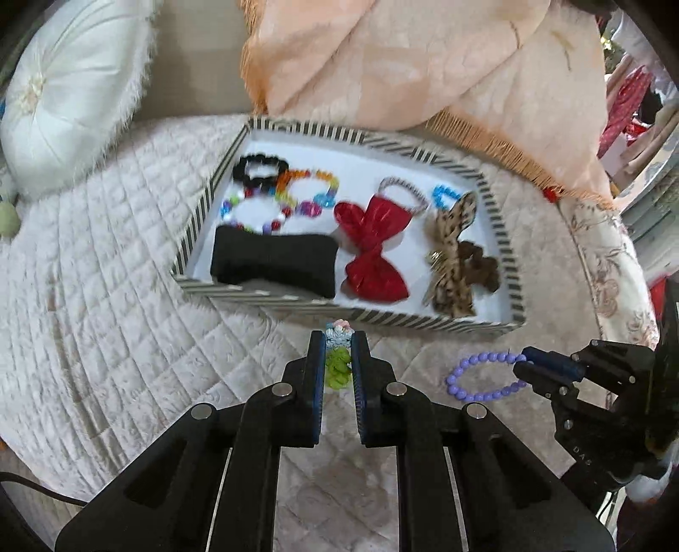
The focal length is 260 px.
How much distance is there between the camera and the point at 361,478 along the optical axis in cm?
16.1

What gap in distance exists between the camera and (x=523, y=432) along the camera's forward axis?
0.19 meters

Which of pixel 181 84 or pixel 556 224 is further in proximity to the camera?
pixel 556 224

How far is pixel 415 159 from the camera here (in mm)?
315

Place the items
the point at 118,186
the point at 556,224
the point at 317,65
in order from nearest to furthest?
the point at 118,186 < the point at 317,65 < the point at 556,224

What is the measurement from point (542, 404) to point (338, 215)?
0.32 meters

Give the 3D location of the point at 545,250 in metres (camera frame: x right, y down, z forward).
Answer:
(0.351, -0.047, 0.334)

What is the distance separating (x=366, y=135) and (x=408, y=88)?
11.6 centimetres

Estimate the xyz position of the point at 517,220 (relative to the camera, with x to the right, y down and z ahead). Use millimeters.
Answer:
(294, -94, 345)

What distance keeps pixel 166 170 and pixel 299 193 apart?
0.614 feet

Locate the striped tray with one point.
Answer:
(352, 316)

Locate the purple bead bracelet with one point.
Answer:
(480, 378)

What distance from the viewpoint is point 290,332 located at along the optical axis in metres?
0.21

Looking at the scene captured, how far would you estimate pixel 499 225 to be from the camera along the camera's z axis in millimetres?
279

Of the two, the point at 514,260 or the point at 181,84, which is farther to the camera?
the point at 181,84

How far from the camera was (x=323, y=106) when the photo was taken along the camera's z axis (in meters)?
0.33

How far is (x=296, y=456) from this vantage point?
0.16m

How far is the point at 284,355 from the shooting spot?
0.20 meters

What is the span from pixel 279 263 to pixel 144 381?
0.16m
